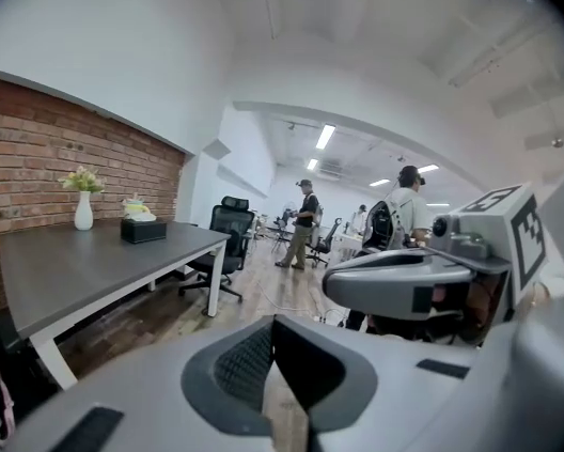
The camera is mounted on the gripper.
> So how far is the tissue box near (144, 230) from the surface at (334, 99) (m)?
around 1.98 meters
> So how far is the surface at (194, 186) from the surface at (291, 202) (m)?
around 3.85 meters
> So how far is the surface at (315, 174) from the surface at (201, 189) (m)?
around 4.19 meters
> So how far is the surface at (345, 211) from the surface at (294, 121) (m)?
around 3.16 meters
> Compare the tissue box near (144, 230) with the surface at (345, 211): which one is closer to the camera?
the tissue box near (144, 230)
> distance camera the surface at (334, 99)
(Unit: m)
around 1.45 meters
